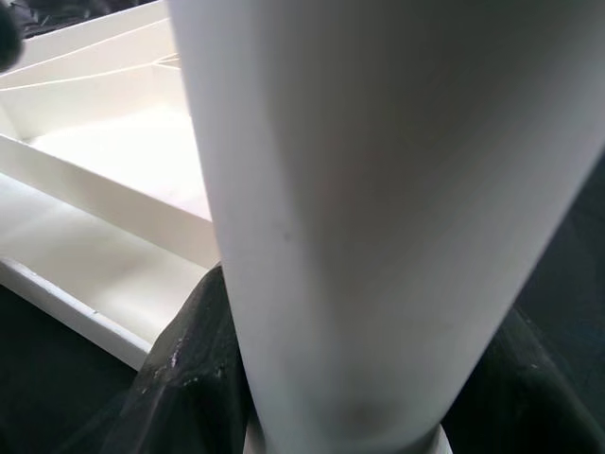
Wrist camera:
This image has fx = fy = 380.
1. How much further from the camera does the spot at pixel (27, 210) appear to be than the spot at pixel (556, 375) in centimetres? Use a full sentence.
From the camera, the spot at pixel (27, 210) is more distant than the spot at pixel (556, 375) by 15.7 cm.
2. Q: distance between the spot at pixel (223, 305) and the spot at pixel (301, 439) in centimetres? Use a full sentence.
Measured in 3D, the distance from the spot at pixel (223, 305) to the spot at pixel (301, 439) is 2.5 cm.
3. What depth does the camera see the spot at pixel (223, 305) at in centimetres? Use a full sentence.
The range from the camera to the spot at pixel (223, 305) is 6.5 cm.
4. In this picture, how far from the camera is the spot at pixel (148, 259) in centimetres? Use a full sentence.
The depth at the spot at pixel (148, 259) is 18.2 cm.
5. What is the depth value of the spot at pixel (146, 391) in centimetres? Use a full sentence.
The spot at pixel (146, 391) is at a depth of 5.6 cm.
6. What depth does the camera see the spot at pixel (461, 435) at in centimetres? Use a full sentence.
By my estimate, the spot at pixel (461, 435) is 6.2 cm from the camera.
7. Please tell me the depth of the spot at pixel (301, 439) as seen from the camera. I need it in centimetres. Use a full sentence.
The distance from the camera to the spot at pixel (301, 439) is 6.2 cm.
